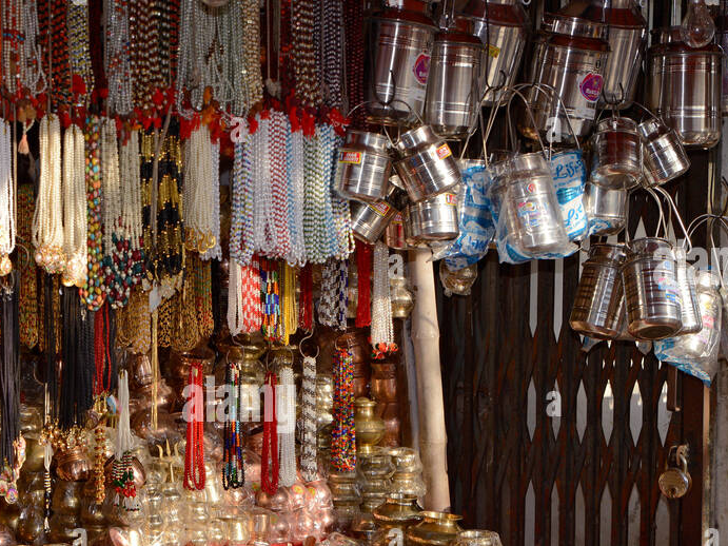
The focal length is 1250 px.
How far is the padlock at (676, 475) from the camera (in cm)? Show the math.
Opposite edges: (672, 447), (676, 499)
Actual size ≈ 19.8 cm
Size in pixels = √((676 - 672)² + (499 - 447)²) = 52 px
Distance from the camera = focal length · actual size / size in pixels = 1250 · 19.8 / 52 = 476.0 cm
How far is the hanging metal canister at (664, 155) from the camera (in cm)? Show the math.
Opposite edges: (654, 116), (654, 186)
Actual size ≈ 24.2 cm
Size in pixels = 186 - 116 = 70 px
Distance from the camera = focal length · actual size / size in pixels = 1250 · 24.2 / 70 = 432.1 cm
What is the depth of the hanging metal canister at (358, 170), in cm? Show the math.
Opposite edges: (362, 130), (362, 201)
Actual size ≈ 23.8 cm
Size in pixels = 201 - 130 = 71 px
Distance from the camera = focal length · actual size / size in pixels = 1250 · 23.8 / 71 = 419.0 cm
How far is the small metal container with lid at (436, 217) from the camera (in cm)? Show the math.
Opposite edges: (439, 193), (439, 242)
Actual size ≈ 16.7 cm
Size in pixels = 242 - 193 = 49 px
Distance from the camera = focal length · actual size / size in pixels = 1250 · 16.7 / 49 = 426.0 cm
